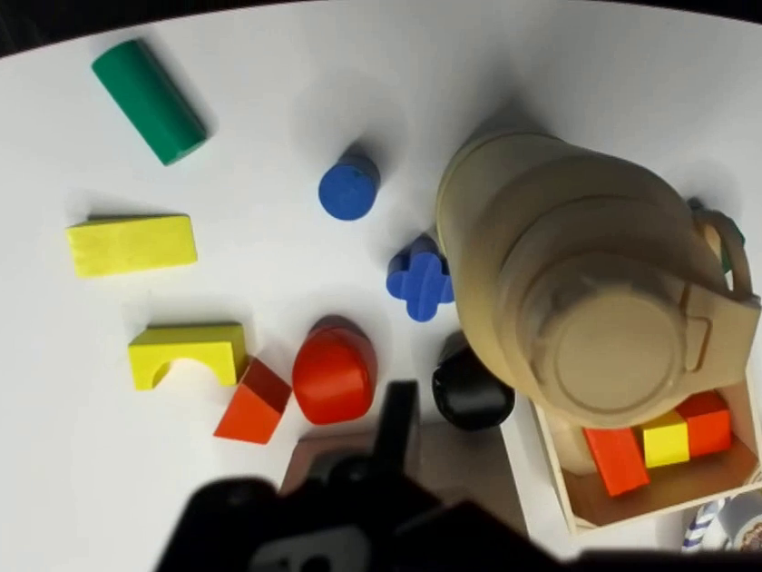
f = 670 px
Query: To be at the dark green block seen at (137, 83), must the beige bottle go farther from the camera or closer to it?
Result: Farther
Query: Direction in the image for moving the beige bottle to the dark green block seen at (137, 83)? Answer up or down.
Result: Up
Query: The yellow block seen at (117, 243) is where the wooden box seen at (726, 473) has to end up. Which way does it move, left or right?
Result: Left
